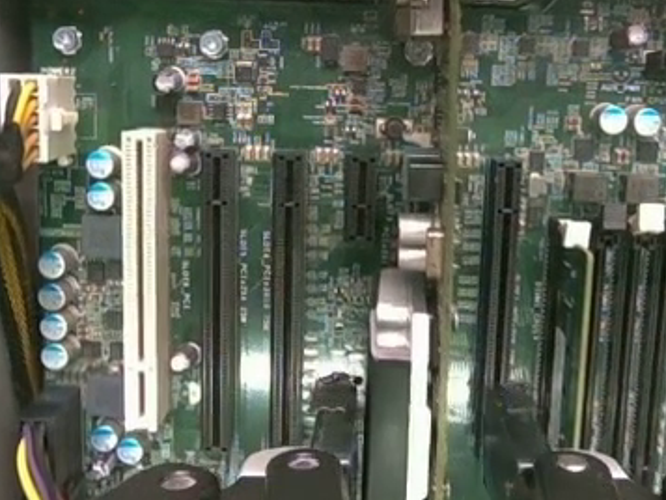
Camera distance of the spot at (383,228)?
In camera coordinates, the spot at (383,228) has a depth of 21.7 cm.
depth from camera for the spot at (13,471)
The spot at (13,471) appears at a camera distance of 23.0 cm.
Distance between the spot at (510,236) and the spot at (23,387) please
The segment joining the spot at (510,236) and the spot at (23,387) has a length of 15.0 cm.
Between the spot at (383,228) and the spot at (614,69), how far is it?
Between the spot at (614,69) and the spot at (383,228), the distance is 8.1 cm.
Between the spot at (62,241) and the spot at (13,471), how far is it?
The spot at (13,471) and the spot at (62,241) sit about 7.1 cm from each other.
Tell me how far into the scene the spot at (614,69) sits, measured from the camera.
The distance between the camera and the spot at (614,69) comes out to 20.3 cm.
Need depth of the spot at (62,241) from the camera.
In this image, the depth of the spot at (62,241) is roughly 22.1 cm.
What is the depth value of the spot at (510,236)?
The range from the camera to the spot at (510,236) is 21.1 cm.
